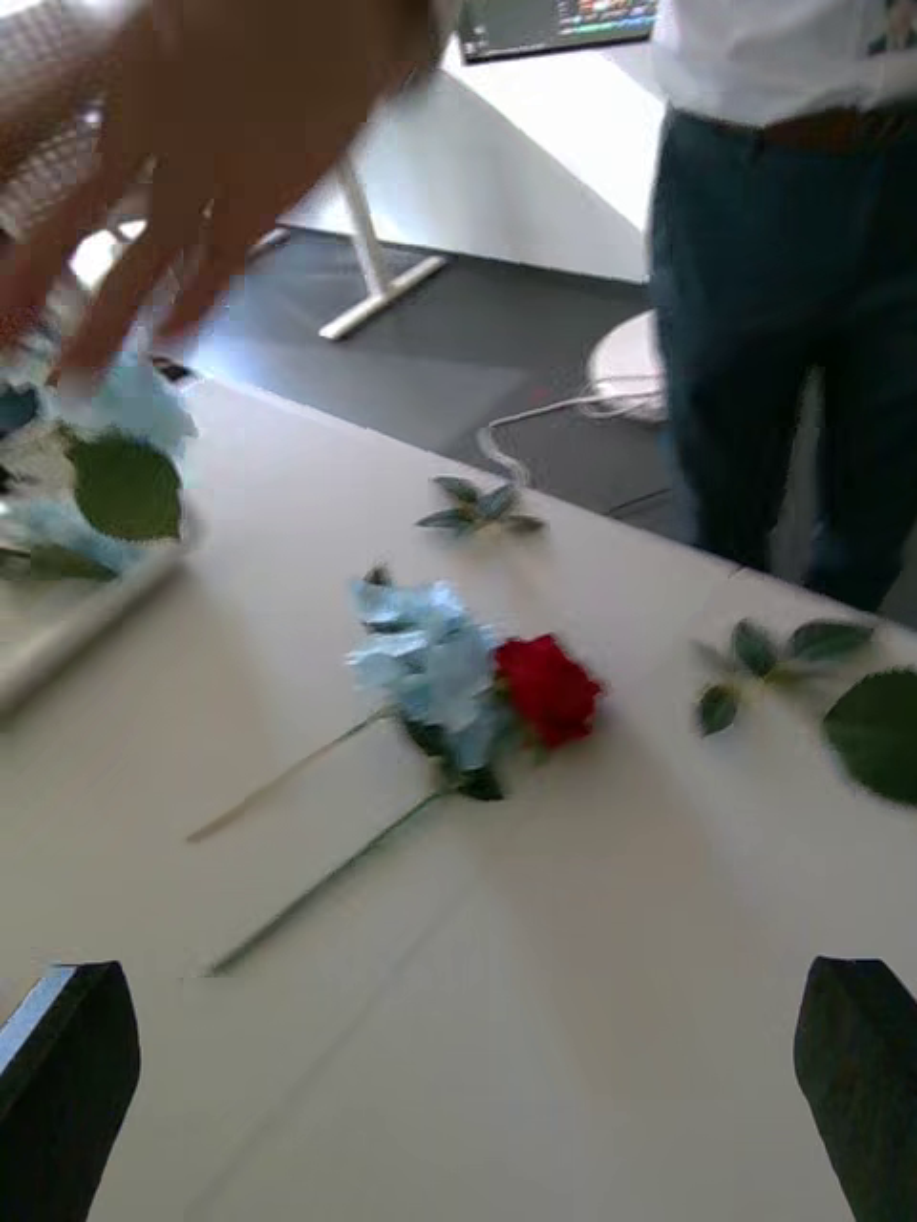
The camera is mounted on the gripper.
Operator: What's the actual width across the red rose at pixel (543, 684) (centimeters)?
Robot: 5.6 centimeters
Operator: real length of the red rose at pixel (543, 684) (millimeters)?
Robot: 90 millimeters
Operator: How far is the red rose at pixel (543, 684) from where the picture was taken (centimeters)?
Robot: 52.8 centimeters
